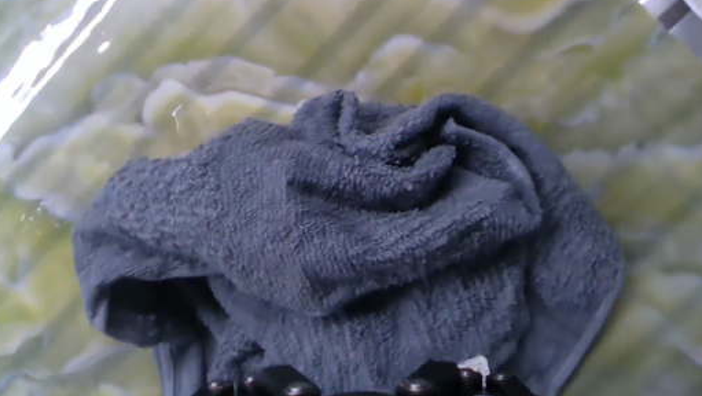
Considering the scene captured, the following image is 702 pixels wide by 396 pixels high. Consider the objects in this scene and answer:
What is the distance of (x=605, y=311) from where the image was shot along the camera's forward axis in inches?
12.78

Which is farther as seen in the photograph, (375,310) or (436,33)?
(436,33)

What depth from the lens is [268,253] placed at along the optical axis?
270 mm

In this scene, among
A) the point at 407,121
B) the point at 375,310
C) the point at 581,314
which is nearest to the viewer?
the point at 407,121

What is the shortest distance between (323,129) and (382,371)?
0.120 metres

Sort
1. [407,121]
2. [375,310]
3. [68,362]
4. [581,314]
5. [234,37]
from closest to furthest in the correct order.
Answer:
[407,121] < [375,310] < [581,314] < [234,37] < [68,362]

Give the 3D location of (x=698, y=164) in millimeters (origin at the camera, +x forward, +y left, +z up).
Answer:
(328, -186, 18)

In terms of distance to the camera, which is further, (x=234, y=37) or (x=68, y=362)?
(x=68, y=362)

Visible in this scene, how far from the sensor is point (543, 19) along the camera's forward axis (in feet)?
1.100

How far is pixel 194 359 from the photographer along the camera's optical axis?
36.3 cm

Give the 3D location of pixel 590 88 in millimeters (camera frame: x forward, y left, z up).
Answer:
(334, -130, 59)

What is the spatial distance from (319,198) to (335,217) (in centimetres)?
1.1

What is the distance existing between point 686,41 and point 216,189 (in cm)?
25.5

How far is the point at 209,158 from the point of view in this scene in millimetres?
270

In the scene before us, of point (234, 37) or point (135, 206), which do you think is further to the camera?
point (234, 37)

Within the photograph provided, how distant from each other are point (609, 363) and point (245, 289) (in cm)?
20.5

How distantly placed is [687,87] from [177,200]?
10.50 inches

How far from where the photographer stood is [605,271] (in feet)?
1.038

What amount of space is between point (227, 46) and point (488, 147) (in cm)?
16.5

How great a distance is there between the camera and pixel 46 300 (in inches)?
15.33

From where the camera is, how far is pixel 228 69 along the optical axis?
363 mm

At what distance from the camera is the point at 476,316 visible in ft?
1.007

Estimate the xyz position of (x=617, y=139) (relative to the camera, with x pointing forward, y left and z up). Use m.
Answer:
(0.333, -0.144, 0.032)
